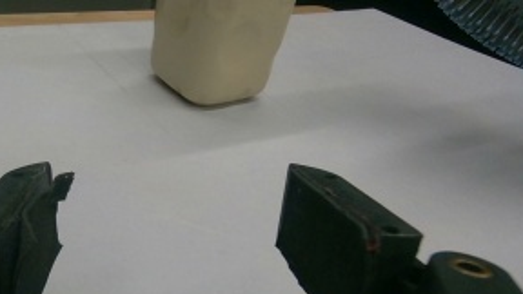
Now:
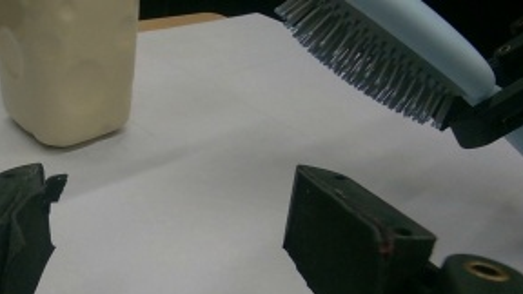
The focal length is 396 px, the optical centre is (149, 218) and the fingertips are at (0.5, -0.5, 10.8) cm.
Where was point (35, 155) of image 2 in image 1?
[179, 110]
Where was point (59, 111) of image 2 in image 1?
[212, 69]
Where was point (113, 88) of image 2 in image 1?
[263, 53]
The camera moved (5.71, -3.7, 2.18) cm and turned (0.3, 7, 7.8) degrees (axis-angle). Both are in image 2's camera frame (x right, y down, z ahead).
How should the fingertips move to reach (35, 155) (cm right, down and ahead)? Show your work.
In image 1: (179, 110)
Lens distortion: small
Without the rotation = (179, 110) rotated by (-0.3, -7, -7.8) degrees = (116, 112)
Disparity in x = 116 − 35 = 81 px
Pixels from centre = 116 − 149 = -33 px
Depth = (focal length × move right − pixels from centre × move ahead) ÷ disparity = (396 × 5.71 − (-33) × 2.18) ÷ 81 = (2261.16 − (-71.94)) ÷ 81 = 2333.1 ÷ 81 = 28.8 cm
Right of the camera = (x − centre x) × depth ÷ focal length = (35 − 149) × 28.8 ÷ 396 = -8.3 cm
Down from the camera = (y − centre y) × depth ÷ focal length = (155 − 218) × 28.8 ÷ 396 = -4.6 cm
Offset = (right, down, depth) − fingertips = (-8.3, -4.6, 28.8) − (0.5, -0.5, 10.8) = (-8.8, -4.1, 18.0) cm
Between the fingers? no
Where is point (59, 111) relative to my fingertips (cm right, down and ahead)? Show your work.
In image 1: (212, 69)
Lens distortion: small
Without the rotation = (212, 69) rotated by (-0.3, -7, -7.8) degrees = (143, 69)
Disparity in x = 143 − 59 = 84 px
Pixels from centre = 143 − 149 = -6 px
Depth = (focal length × move right − pixels from centre × move ahead) ÷ disparity = (396 × 5.71 − (-6) × 2.18) ÷ 84 = (2261.16 − (-13.08)) ÷ 84 = 2274.24 ÷ 84 = 27.1 cm
Right of the camera = (x − centre x) × depth ÷ focal length = (59 − 149) × 27.1 ÷ 396 = -6.2 cm
Down from the camera = (y − centre y) × depth ÷ focal length = (111 − 218) × 27.1 ÷ 396 = -7.3 cm
Offset = (right, down, depth) − fingertips = (-6.2, -7.3, 27.1) − (0.5, -0.5, 10.8) = (-6.7, -6.8, 16.3) cm
Between the fingers? no
